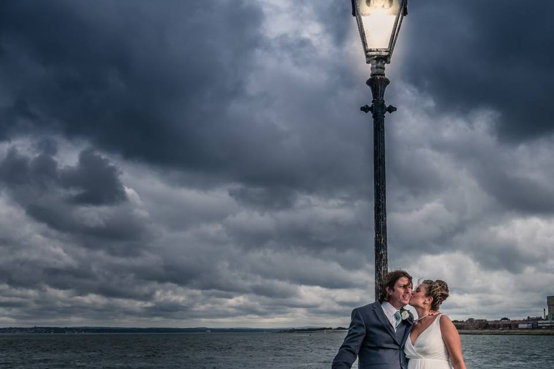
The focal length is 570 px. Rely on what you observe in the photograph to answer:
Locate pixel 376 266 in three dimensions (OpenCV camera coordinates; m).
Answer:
(0.91, 0.75, 5.25)

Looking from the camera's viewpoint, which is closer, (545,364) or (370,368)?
(370,368)

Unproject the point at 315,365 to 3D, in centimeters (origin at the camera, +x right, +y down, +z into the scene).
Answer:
(446, 2111, 6638)

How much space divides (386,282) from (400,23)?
2.38 meters

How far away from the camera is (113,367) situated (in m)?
71.4

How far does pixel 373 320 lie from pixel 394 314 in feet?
0.75

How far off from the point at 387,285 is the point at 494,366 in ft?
214

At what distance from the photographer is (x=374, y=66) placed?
18.2 feet

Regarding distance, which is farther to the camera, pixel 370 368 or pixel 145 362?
pixel 145 362

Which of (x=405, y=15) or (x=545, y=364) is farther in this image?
(x=545, y=364)

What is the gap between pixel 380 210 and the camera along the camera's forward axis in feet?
17.6

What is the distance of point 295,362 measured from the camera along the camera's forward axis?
73188 millimetres

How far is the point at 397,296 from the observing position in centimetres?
519

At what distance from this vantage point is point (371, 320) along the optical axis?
508cm

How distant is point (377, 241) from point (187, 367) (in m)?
67.5

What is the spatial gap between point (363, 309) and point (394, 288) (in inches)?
13.4

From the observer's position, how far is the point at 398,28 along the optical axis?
5.23 metres

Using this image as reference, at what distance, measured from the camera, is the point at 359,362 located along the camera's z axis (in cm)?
518

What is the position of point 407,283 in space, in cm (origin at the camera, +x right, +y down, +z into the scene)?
(118, 90, 518)

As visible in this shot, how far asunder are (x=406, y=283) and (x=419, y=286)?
832mm

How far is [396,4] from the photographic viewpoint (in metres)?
5.07
